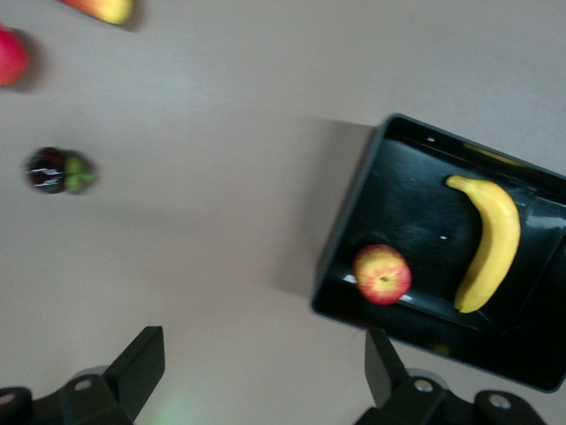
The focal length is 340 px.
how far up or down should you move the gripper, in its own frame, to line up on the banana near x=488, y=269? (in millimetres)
Move the gripper 31 millimetres down.
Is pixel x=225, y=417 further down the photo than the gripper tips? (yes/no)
Yes.
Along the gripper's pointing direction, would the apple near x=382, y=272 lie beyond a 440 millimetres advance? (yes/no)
no
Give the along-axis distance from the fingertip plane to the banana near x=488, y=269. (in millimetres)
276 millimetres forward.
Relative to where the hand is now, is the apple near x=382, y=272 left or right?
Right for the apple near x=382, y=272.
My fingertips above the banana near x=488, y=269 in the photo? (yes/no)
No.
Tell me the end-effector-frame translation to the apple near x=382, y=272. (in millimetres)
You'd move 129 millimetres right, 30 millimetres down and 258 millimetres forward.
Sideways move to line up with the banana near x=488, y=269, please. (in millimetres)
Best guess: 273 millimetres right.
